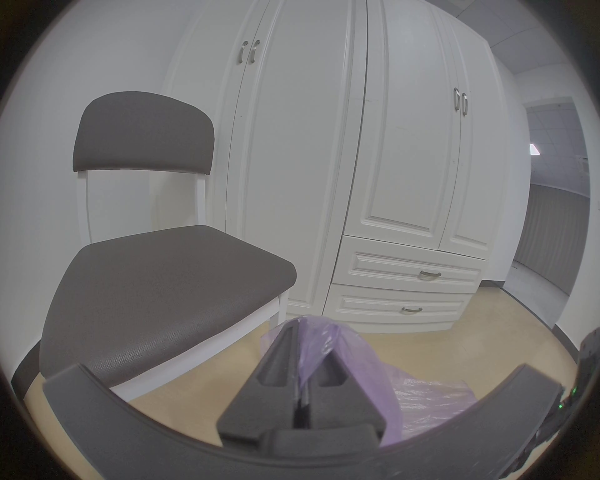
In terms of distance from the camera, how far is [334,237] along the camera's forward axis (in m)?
0.522

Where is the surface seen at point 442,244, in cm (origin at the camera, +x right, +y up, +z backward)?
(54.9, -1.4, -49.8)

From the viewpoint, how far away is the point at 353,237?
1.689ft

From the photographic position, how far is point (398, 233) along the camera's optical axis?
49.9cm

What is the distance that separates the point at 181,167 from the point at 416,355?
43.46 inches

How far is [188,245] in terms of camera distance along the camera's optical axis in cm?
28.7

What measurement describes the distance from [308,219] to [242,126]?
0.372 m

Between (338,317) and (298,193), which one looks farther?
(338,317)

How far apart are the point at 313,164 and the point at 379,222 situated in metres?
0.279

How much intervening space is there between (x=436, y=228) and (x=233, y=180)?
731 mm

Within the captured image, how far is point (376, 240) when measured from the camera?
513 millimetres

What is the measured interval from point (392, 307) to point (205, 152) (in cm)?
88.0

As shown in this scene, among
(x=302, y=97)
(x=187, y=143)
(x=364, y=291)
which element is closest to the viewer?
(x=187, y=143)

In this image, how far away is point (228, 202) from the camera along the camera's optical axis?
0.512 m

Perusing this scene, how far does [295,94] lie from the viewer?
391mm

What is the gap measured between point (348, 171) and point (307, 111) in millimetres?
224

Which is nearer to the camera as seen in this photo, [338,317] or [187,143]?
[187,143]

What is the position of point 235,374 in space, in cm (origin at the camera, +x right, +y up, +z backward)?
(-20.9, -43.5, -41.1)

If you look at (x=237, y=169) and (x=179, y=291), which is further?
(x=237, y=169)

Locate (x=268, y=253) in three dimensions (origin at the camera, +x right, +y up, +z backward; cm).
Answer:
(-6.0, -2.6, -31.5)

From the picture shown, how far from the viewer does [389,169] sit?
1.451ft

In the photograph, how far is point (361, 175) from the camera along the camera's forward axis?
456 mm

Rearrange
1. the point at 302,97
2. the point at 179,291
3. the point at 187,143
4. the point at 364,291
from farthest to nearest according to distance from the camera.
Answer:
the point at 364,291, the point at 302,97, the point at 187,143, the point at 179,291
